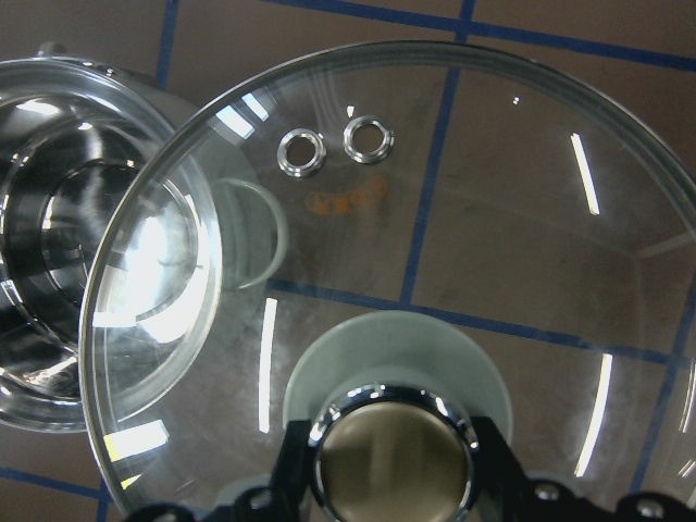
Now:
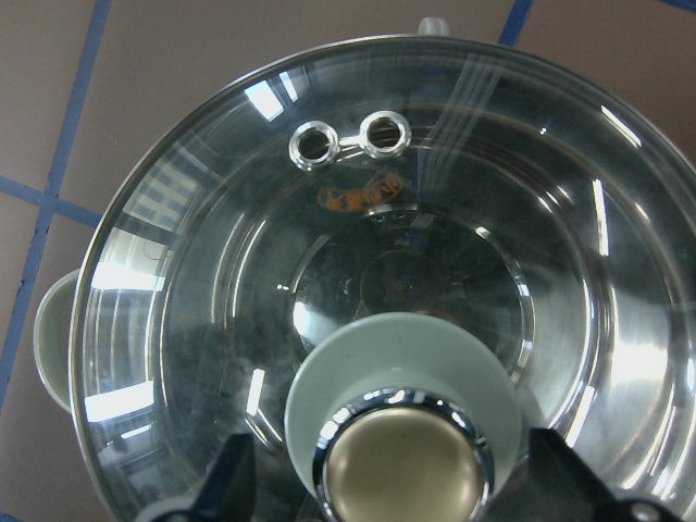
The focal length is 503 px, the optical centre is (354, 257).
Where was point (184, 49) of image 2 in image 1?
out of view
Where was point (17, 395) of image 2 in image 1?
out of view
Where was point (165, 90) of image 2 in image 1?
out of view
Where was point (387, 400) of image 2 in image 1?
moved
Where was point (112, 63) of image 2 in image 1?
out of view
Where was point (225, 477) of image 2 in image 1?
on the gripper
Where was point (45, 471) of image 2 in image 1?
out of view
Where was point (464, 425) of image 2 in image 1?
moved
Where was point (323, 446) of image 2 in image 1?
moved
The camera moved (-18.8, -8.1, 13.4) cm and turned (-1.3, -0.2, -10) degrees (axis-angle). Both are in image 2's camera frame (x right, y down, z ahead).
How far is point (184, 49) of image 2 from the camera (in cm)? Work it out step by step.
In image 1: out of view, so can't triangulate
Depth by eye ≈ 31.2 cm
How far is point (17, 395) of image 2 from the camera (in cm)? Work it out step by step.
In image 1: out of view, so can't triangulate
Depth by eye ≈ 35.6 cm
